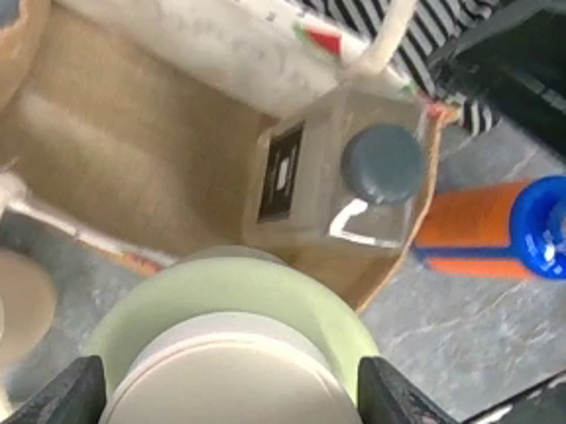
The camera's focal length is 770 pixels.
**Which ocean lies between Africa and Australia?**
The Indian Ocean

**Give me the depth of the spot at column 238, row 93.**
about 47.8 cm

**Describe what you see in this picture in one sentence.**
A gripper holds a white, rounded object with a pale green part above a tan fabric bag with a clear, dark-capped container lying in it, next to an orange and blue bottle on a grey surface.

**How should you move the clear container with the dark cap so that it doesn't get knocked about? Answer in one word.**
Gently

**please estimate depth for the bag near column 136, row 114**
about 48.1 cm

**Along the optical axis, what's the offset from the spot at column 293, row 352 to the spot at column 230, row 46?**
about 30.0 cm

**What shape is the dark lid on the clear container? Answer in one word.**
Round

**The spot at column 56, row 299 — depth?**
about 44.3 cm

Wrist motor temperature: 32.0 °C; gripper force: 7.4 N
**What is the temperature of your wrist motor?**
32.0 °C

